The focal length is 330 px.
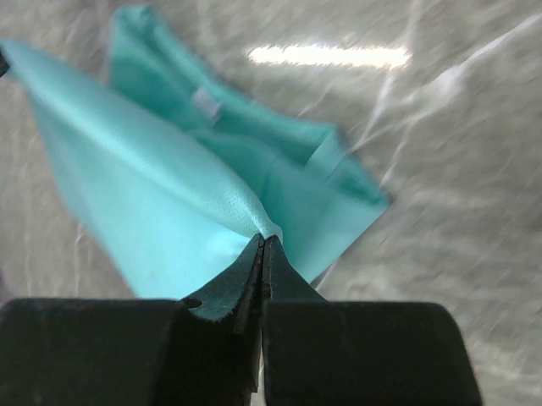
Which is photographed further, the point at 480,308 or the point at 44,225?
the point at 44,225

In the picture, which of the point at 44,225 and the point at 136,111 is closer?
the point at 136,111

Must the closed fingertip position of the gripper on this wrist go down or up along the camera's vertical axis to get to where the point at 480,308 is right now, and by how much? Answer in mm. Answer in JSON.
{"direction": "down", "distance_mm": 41}

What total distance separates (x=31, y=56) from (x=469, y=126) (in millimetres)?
247

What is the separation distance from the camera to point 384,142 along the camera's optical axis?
18.3 cm

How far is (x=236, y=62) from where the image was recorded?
8.57 inches

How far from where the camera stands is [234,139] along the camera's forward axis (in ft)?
0.709

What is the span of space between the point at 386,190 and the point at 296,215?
2.11 inches

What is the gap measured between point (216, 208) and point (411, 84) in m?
0.116

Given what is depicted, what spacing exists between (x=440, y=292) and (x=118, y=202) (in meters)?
0.223

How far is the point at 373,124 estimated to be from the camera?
0.603ft

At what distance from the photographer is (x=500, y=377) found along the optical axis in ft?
0.616

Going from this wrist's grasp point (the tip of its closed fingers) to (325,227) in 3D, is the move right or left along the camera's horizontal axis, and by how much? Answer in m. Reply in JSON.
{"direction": "right", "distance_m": 0.033}

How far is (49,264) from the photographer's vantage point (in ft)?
1.654

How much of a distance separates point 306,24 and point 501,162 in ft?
0.410

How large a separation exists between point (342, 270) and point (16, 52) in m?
0.244

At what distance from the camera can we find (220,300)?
77mm

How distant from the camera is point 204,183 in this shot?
0.524 ft

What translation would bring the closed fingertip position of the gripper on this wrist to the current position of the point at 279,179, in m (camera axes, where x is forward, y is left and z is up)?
(0.046, -0.007, 0.031)

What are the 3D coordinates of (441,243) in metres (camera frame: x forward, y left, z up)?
(0.183, -0.091, -0.023)

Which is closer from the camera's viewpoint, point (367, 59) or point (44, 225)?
point (367, 59)

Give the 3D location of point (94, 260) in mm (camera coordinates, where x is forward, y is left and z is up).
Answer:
(417, 231, -75)

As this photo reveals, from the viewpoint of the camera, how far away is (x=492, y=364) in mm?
188

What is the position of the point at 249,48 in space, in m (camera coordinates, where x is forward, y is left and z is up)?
(0.210, 0.018, 0.097)

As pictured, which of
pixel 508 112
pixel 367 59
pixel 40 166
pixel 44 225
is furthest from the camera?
pixel 44 225

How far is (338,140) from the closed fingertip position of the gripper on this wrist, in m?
0.081

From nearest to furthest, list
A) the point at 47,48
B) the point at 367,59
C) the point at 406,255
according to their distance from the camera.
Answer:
the point at 367,59 → the point at 406,255 → the point at 47,48
